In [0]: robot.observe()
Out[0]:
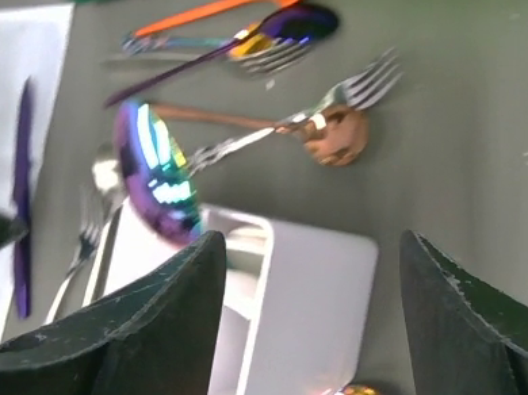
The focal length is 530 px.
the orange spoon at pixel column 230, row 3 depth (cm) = 40.1
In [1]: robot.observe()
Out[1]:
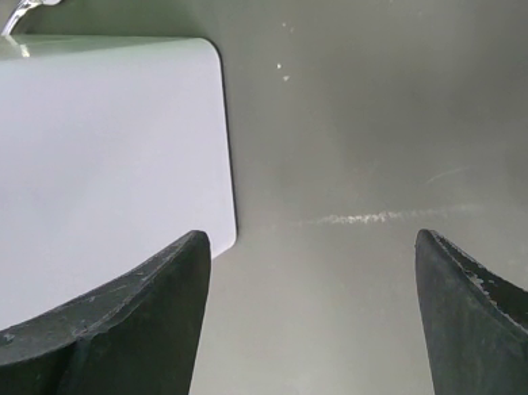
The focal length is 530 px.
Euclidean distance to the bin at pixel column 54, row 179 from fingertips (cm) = 7.7
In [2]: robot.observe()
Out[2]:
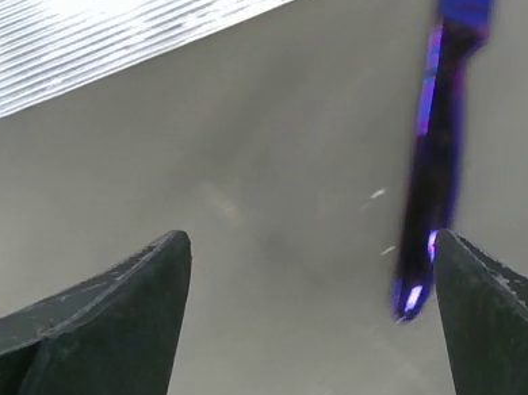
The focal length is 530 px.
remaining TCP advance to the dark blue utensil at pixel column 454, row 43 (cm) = 6.8
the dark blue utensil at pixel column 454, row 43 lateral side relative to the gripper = right
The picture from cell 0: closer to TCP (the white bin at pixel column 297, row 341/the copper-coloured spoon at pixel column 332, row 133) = white bin
